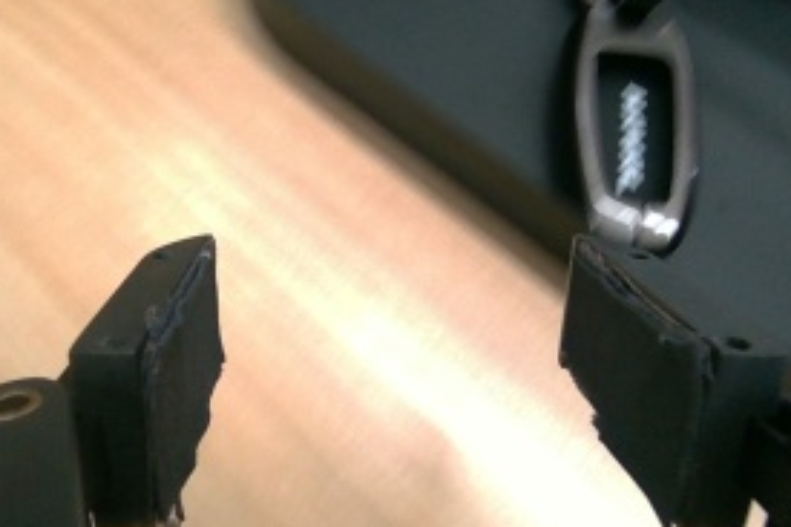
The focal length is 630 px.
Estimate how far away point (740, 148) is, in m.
0.203
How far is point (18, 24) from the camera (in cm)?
23.4
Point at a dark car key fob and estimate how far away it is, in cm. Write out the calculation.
Location: (634, 59)
Edges: (575, 94), (692, 81)
Apparent span = sqrt((692 - 575)**2 + (94 - 81)**2) = 118 px
Real span ~ 3.8 cm
Distance from the camera = focal length * real span / apparent span = 630 * 3.8 / 118 = 20.3 cm
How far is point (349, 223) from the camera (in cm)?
19.6
